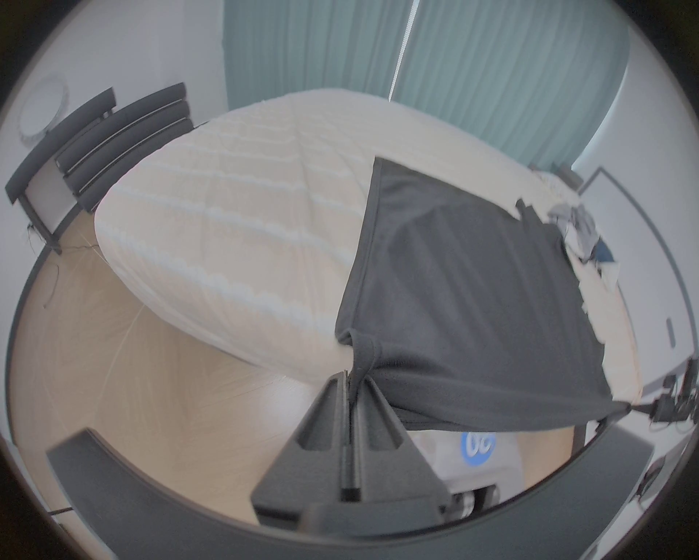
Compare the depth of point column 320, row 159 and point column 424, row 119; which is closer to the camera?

point column 320, row 159

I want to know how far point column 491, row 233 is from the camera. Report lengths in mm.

267

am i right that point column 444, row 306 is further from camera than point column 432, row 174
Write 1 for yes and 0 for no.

0

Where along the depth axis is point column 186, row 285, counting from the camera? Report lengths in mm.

155

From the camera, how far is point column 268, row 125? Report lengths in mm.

350

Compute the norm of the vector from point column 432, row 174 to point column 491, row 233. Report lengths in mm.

165

